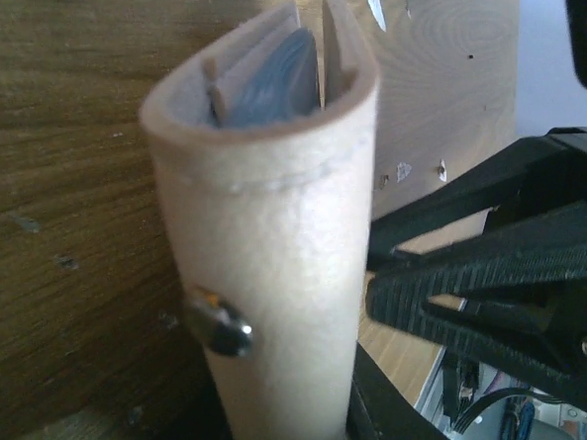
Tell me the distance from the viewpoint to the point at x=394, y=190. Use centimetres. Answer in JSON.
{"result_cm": 16.8}

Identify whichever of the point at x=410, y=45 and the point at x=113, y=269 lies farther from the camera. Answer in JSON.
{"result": "point at x=410, y=45"}

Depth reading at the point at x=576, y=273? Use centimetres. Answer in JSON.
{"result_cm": 9.5}

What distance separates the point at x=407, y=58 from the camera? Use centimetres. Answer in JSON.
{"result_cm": 16.8}

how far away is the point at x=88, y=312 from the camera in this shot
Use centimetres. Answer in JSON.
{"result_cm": 6.3}

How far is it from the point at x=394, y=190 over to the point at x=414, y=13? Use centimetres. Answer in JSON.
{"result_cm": 8.0}

